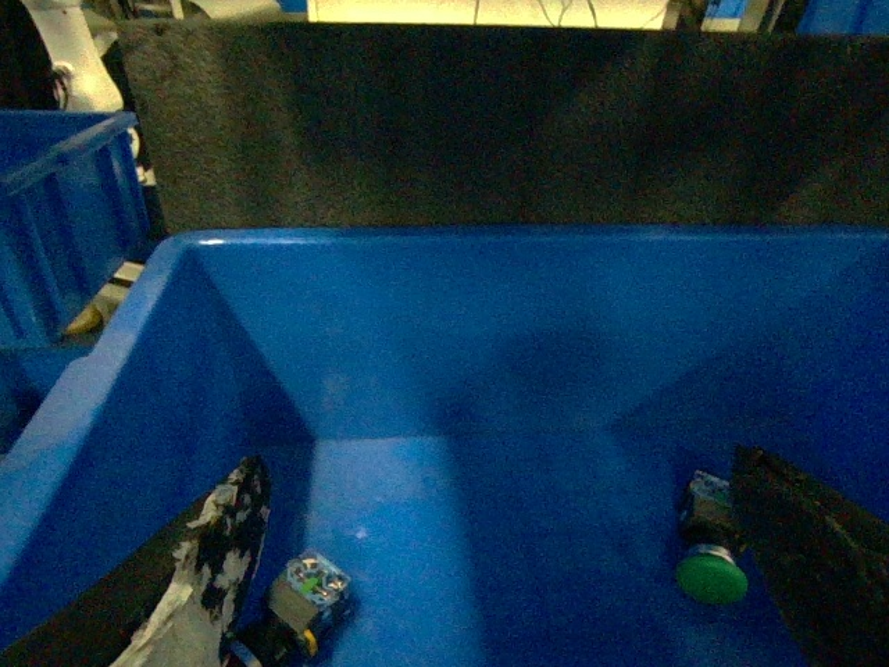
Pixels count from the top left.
> to get to the green button @ (713,567), which way does the gripper go and how far on each axis
Answer in mm. A rough figure will do. Positive means left and up and forward.
-135, -199, +131
> am I lined up on the blue bin @ (459,248) to within 22 millimetres
No.
